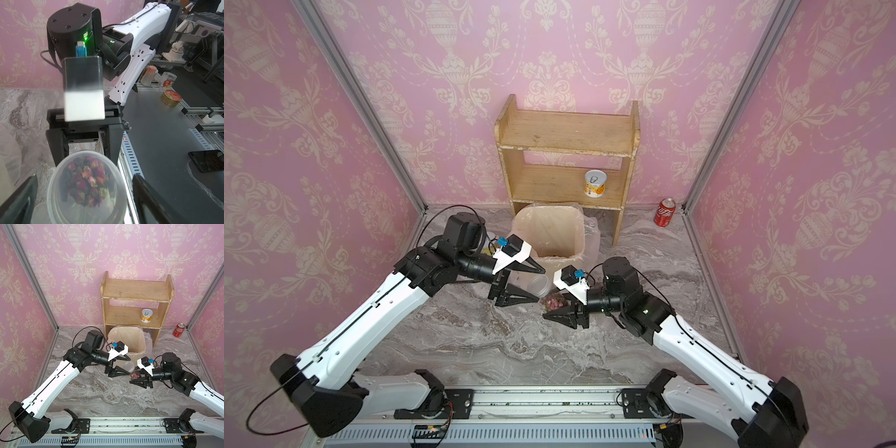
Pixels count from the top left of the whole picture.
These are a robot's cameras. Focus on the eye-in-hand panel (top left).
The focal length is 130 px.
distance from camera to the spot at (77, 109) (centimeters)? It's 8.6 centimeters away.
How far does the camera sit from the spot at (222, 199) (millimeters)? It's roughly 514 millimeters from the lens.
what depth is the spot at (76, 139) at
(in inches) It's roughly 7.1 inches from the lens.
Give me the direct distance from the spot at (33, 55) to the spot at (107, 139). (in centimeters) That's roughly 63.4 centimeters.
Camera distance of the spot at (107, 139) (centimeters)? Maybe 15.9 centimeters.
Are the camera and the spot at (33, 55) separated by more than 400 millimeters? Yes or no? yes
